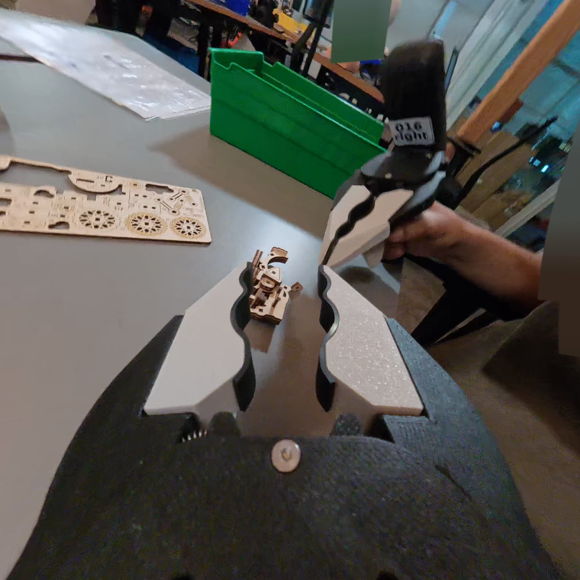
1. Depth estimate for pixel [434, 327], please.
42.3 centimeters
2. Which is nearest the camera out of pixel [321, 117] and pixel [196, 389]?
pixel [196, 389]
3. Straight-line distance, pixel [505, 192] to pixel [344, 197]?
449.9 centimeters
4. Check if pixel [505, 192] is closer to camera than pixel [448, 452]. (Y/N)
N
5. How far is pixel [568, 48] beyond pixel [344, 197] as seen from the camera?
334.1 centimeters
